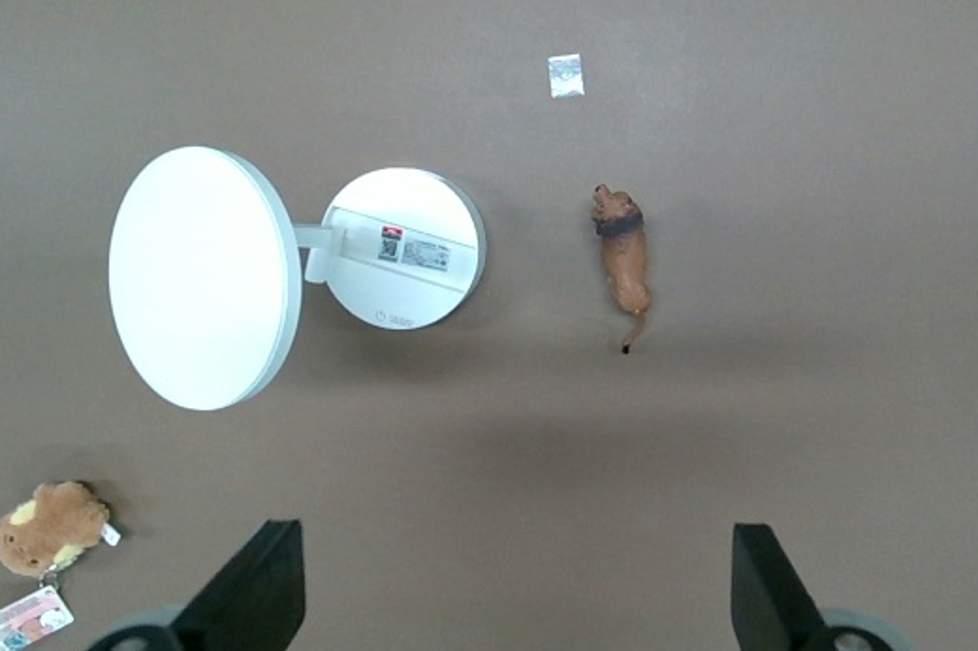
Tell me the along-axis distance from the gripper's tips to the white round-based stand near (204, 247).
160 mm

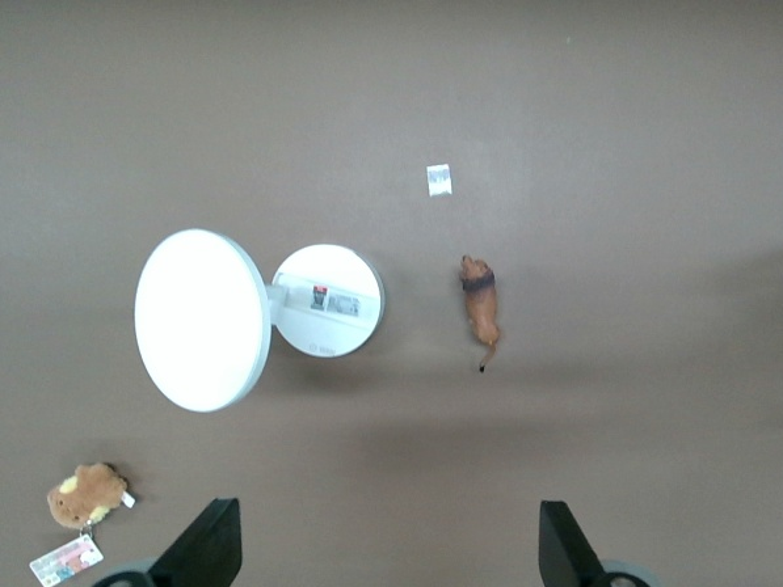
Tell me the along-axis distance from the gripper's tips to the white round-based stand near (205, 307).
165 mm

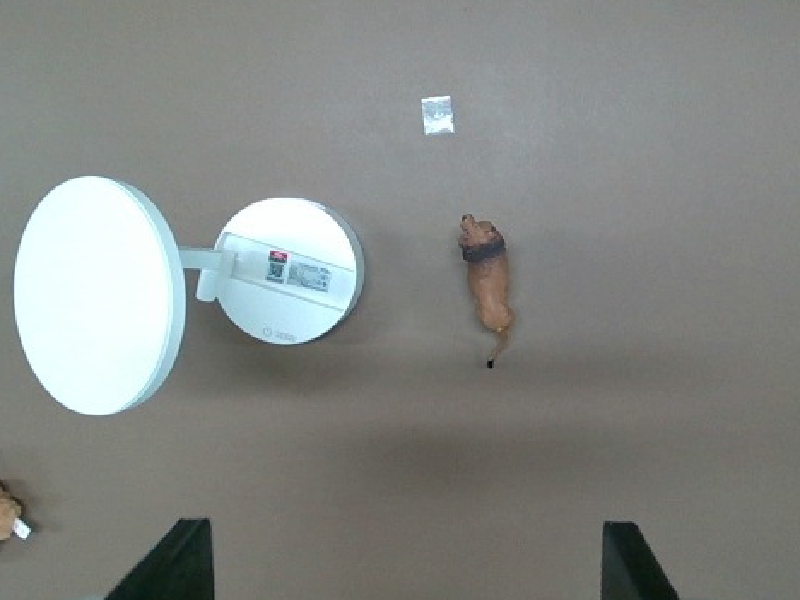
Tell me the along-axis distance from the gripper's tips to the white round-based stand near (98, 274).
161 mm

